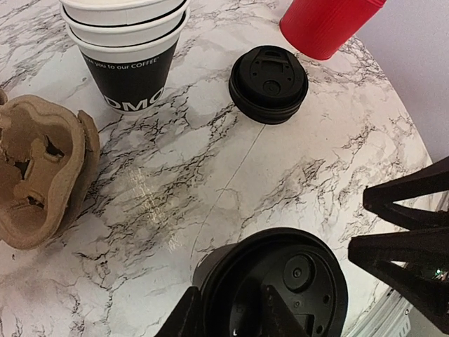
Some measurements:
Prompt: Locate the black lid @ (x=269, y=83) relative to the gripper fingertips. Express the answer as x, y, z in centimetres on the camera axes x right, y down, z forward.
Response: (4.2, -14.8, 14.4)

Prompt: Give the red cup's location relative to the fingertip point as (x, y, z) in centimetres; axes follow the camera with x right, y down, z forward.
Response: (12.3, -25.8, 17.9)

